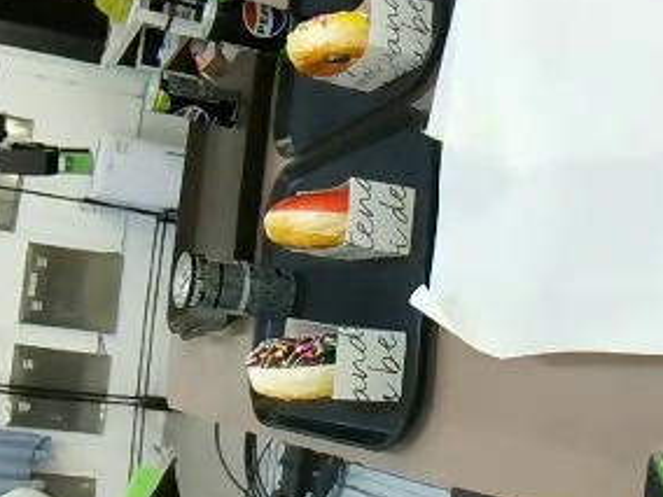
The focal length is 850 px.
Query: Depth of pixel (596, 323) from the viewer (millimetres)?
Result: 416 mm
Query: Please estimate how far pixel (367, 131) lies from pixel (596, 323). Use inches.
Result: 13.9 in
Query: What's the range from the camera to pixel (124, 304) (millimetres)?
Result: 3778 mm
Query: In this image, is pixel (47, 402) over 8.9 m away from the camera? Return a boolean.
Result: False
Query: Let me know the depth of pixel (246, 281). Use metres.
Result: 0.816 m
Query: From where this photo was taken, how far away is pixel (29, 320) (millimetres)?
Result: 3553 mm
